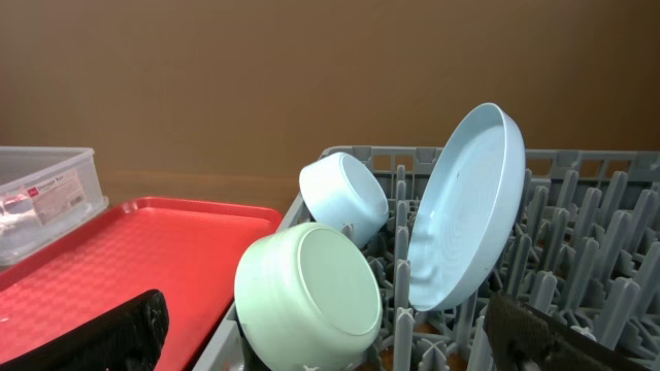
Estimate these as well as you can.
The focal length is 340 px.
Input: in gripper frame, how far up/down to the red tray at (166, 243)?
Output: 7.8 in down
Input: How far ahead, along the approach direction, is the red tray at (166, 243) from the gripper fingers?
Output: 12.6 in
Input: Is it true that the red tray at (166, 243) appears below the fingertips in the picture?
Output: no
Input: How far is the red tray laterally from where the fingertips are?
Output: 9.0 in left
